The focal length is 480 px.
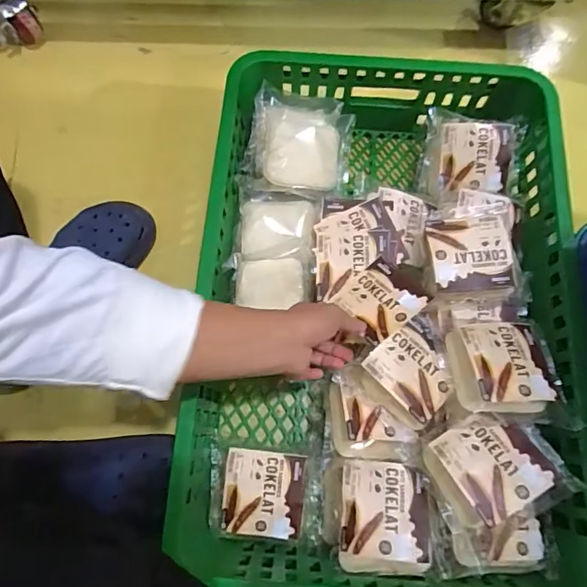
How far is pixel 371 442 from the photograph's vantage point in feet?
1.74

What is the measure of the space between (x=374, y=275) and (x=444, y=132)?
0.23 metres

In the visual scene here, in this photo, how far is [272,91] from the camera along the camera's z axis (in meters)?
0.65

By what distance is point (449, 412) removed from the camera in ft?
1.68

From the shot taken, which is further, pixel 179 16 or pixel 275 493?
pixel 179 16

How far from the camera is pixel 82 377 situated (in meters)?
0.34

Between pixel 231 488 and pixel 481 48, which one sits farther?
pixel 481 48

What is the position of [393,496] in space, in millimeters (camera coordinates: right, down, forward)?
(104, 211, 514)

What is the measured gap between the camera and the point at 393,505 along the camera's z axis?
1.677ft

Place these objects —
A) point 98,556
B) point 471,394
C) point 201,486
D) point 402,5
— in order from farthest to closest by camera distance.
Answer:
1. point 402,5
2. point 201,486
3. point 471,394
4. point 98,556

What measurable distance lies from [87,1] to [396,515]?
0.89 meters

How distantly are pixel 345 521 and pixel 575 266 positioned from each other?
0.37 m

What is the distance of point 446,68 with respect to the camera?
60.6cm

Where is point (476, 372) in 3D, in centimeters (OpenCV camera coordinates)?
(18.5, 7.9, 49.1)

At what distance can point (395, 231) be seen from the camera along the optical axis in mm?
594

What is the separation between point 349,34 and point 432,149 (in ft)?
1.04

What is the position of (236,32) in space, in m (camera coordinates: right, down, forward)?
(-0.099, -0.456, 0.822)

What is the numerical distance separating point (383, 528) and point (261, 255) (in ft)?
1.06

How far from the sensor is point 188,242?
0.70 m

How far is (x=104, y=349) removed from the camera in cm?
33.9

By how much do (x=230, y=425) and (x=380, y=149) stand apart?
1.504ft

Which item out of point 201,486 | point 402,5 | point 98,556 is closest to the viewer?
point 98,556

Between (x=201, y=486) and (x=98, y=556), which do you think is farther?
(x=201, y=486)
